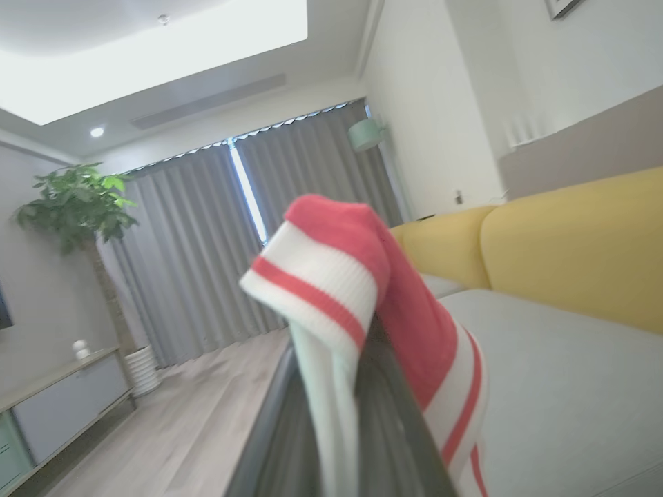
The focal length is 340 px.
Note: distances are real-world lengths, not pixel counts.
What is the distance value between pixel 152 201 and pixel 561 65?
3512 mm

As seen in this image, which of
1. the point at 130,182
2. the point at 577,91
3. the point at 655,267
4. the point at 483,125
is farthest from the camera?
the point at 130,182

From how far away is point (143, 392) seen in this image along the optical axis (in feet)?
8.811

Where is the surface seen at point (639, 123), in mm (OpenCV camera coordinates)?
(905, -368, 955)

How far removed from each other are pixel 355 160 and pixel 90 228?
8.163 ft

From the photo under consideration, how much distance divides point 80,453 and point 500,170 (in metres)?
2.859

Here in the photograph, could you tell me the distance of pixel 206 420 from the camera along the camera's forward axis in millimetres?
1864

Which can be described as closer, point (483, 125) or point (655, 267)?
point (655, 267)

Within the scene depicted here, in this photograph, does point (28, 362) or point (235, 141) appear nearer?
point (28, 362)

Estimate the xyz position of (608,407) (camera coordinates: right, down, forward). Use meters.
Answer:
(0.454, 0.261, 0.519)

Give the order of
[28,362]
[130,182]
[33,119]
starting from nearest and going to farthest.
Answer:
1. [28,362]
2. [33,119]
3. [130,182]

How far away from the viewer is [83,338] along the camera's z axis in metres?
2.572

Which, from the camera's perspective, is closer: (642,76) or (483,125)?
(642,76)

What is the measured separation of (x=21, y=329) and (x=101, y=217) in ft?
3.226

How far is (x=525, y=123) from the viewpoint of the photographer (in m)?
1.647

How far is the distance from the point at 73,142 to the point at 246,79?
67.55 inches

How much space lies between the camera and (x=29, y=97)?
2463mm

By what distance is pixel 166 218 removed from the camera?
3494mm

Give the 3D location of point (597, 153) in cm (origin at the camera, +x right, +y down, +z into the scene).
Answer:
(90.7, -32.5, 112.4)

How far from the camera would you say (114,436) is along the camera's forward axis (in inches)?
79.28

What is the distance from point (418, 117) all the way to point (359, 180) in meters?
1.203

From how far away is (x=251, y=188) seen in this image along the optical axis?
3534 mm

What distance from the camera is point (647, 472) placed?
1.361 feet
